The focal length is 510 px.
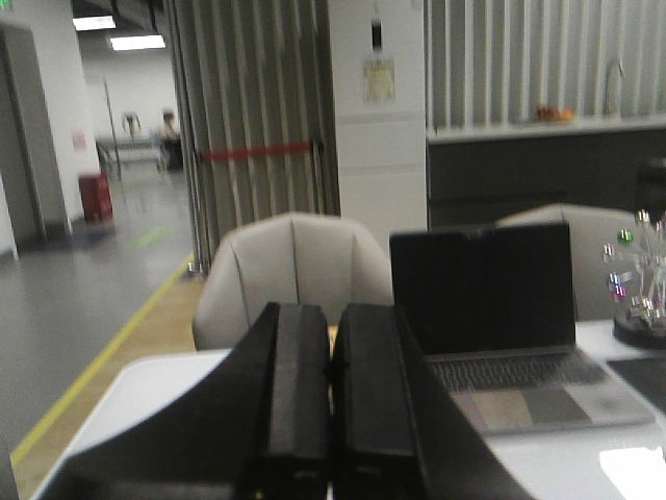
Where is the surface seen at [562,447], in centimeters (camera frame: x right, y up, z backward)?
(27.7, -26.7, -62.3)

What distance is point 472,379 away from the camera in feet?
2.53

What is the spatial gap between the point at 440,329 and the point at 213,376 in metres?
0.80

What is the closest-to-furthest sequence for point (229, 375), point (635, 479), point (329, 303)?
point (229, 375), point (635, 479), point (329, 303)

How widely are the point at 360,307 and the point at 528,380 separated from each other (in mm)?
733

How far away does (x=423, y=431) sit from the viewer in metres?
0.08

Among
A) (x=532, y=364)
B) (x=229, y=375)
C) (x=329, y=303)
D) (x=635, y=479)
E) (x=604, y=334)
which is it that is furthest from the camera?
(x=329, y=303)

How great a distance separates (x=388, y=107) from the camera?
3.19 meters

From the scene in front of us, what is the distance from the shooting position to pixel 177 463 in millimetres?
64

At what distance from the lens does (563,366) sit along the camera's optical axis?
79.4cm

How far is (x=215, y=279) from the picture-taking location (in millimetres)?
1123

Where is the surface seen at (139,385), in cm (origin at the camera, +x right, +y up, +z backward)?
(-31.2, -25.6, -82.8)

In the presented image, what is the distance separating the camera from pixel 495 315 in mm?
849

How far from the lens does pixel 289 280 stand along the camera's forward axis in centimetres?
119.3

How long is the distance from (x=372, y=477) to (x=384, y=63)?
3.23m

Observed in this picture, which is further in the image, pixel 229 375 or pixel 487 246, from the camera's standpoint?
pixel 487 246

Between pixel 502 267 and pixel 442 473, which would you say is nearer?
pixel 442 473

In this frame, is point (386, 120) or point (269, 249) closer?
point (269, 249)

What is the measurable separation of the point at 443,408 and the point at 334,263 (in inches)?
43.69

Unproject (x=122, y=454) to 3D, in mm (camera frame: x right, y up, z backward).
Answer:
(-26, -28, -63)

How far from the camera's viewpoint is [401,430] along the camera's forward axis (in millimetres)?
76

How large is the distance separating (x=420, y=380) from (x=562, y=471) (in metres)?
0.61

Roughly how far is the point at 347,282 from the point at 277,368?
1099 mm
